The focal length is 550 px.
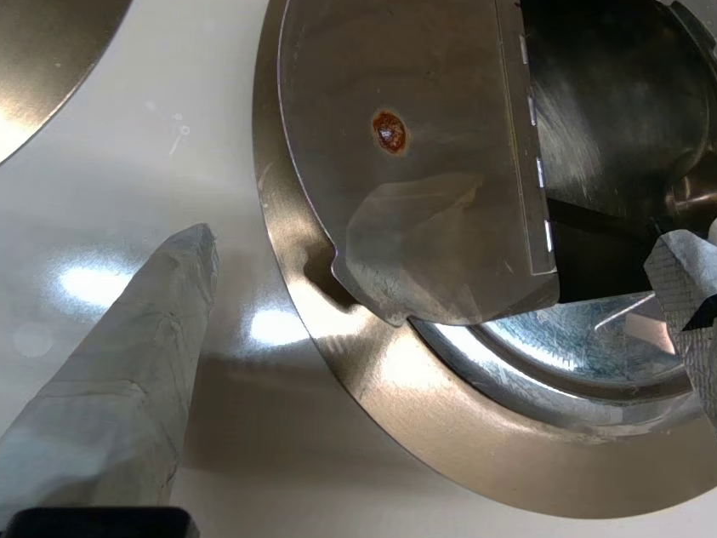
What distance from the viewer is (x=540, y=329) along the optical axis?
0.207 m

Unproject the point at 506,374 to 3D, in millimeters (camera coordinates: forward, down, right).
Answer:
(202, 40, 56)

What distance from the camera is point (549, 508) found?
20.3 cm

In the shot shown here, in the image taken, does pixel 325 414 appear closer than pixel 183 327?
No

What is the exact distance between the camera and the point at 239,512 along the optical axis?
18.1 cm

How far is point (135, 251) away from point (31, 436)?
0.115 meters

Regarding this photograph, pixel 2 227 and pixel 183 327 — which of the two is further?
pixel 2 227

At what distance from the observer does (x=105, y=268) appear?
0.177 m

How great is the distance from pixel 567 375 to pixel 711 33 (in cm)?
17.9

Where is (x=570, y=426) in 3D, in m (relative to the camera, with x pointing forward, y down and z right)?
(0.210, 0.062, 0.083)

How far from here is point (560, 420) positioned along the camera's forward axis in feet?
0.686

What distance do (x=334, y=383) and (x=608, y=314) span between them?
0.368 ft

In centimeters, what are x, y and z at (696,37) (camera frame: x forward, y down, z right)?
(23.8, -10.6, 15.4)

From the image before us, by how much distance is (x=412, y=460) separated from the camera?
198 mm

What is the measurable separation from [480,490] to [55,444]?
161 millimetres

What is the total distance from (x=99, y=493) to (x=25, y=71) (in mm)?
158

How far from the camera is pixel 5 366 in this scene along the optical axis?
0.542 feet

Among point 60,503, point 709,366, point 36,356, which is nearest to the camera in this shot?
point 60,503

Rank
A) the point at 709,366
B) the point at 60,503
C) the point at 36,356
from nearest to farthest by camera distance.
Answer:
the point at 60,503 → the point at 709,366 → the point at 36,356

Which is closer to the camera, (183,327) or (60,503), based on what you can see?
(60,503)

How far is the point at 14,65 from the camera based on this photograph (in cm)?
17.4

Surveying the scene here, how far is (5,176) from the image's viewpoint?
172mm
